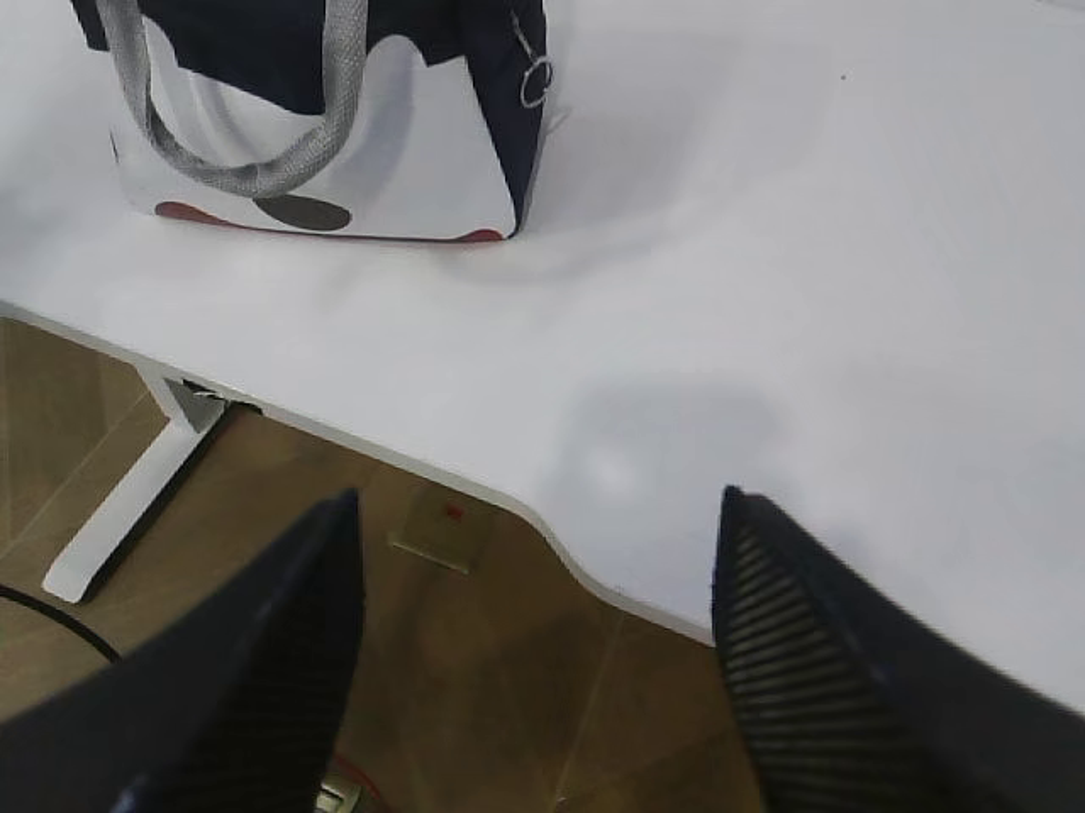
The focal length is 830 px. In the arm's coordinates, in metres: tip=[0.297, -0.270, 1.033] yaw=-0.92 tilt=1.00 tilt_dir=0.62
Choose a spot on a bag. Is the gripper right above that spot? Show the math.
Bag: at (339, 127)
Going straight down, the gripper lands at: (498, 776)
Error right in the picture ~ -0.073 m
Error up in the picture ~ 0.236 m
Picture right, in the arm's axes = (cos(yaw), sin(yaw)) = (cos(-0.92), sin(-0.92)) = (0.606, -0.796)
Picture up, in the arm's axes = (-sin(yaw), cos(yaw)) = (0.796, 0.606)
Move = error right * picture right + error up * picture up = -0.073 * (0.606, -0.796) + 0.236 * (0.796, 0.606) = (0.144, 0.201) m
Target = tip + move = (0.297, -0.270) + (0.144, 0.201) = (0.441, -0.069) m
Length of the move = sqrt(0.144**2 + 0.201**2) = 0.247 m
Lined up (within 0.02 m)? 0.247 >= 0.02, so no
